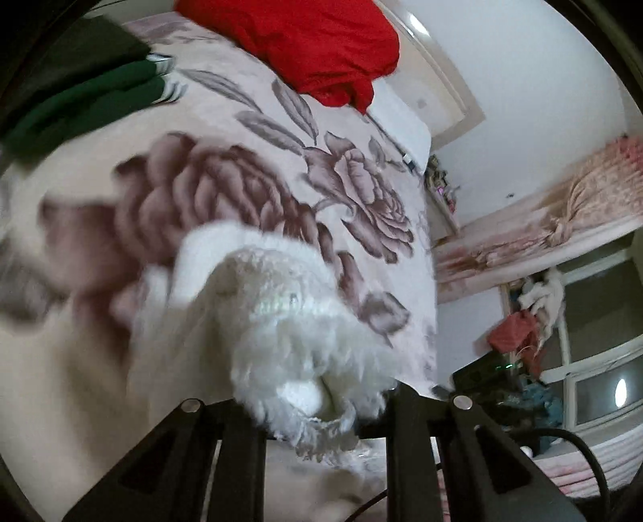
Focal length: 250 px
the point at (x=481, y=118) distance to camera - 1000 mm.
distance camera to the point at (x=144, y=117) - 251 mm.
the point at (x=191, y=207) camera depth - 292 mm.
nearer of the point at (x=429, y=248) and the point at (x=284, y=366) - The point at (x=284, y=366).
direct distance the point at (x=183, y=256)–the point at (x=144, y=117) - 250 mm.
